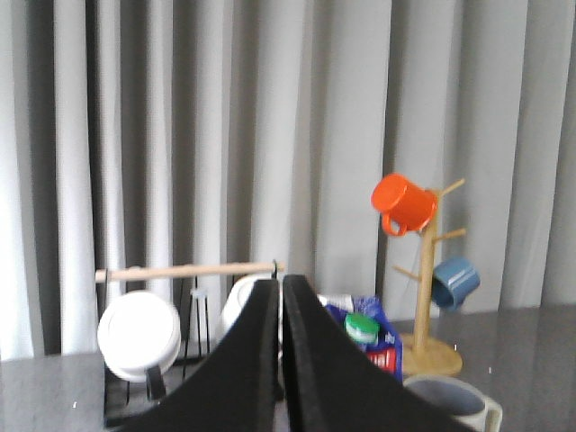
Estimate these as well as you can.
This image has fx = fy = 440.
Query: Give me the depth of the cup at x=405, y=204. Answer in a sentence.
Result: Along the camera's viewing axis, the cup at x=405, y=204 is 63.3 centimeters out.
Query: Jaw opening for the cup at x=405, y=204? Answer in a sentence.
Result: To grasp the cup at x=405, y=204, the gripper must open about 9.1 centimeters.
